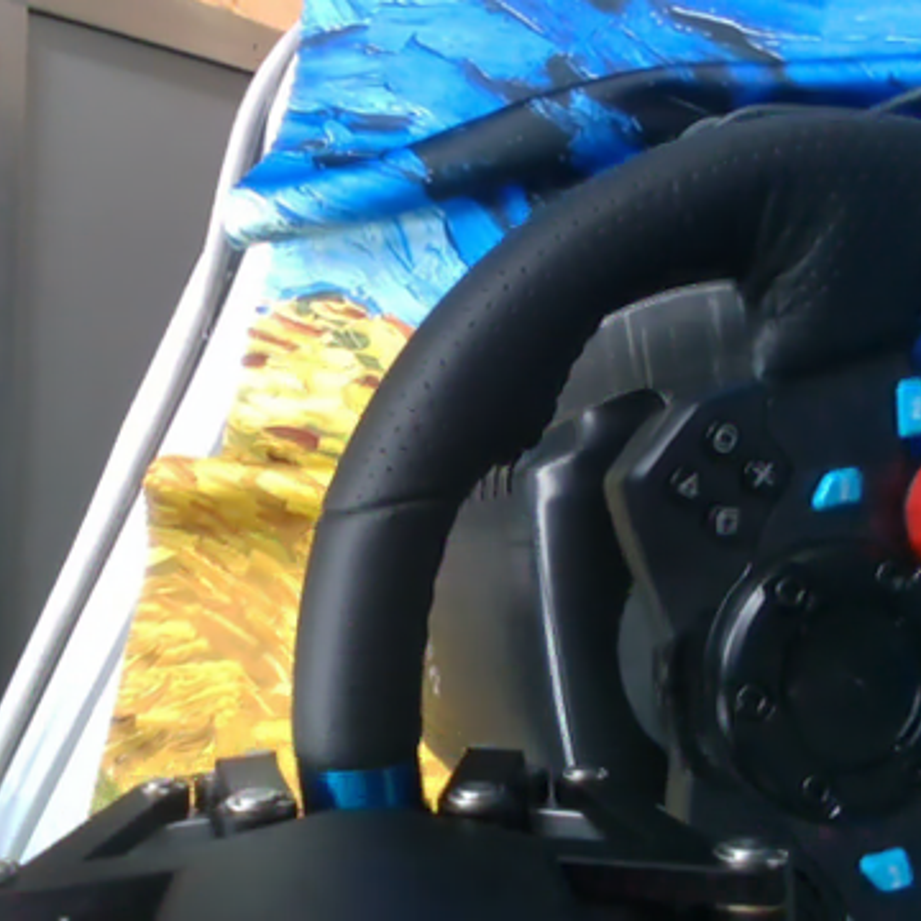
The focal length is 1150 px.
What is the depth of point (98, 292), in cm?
85.2
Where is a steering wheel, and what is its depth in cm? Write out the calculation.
Pixel: (853, 599)
Endpoints: (725, 776), (856, 113)
Size in the image = √((856 − 725)² + (776 − 113)²) = 676 px
Actual size ≈ 15.8 cm
Distance from the camera = focal length × actual size ÷ size in the image = 1150 × 15.8 ÷ 676 = 26.9 cm
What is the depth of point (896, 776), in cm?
28.4
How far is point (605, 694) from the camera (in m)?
0.335
